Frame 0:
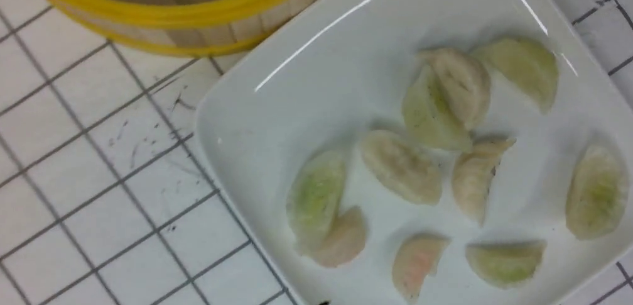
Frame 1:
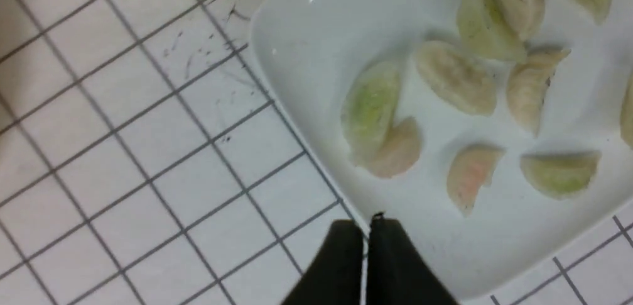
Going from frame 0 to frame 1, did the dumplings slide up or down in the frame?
Up.
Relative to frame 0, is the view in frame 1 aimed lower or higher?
Lower.
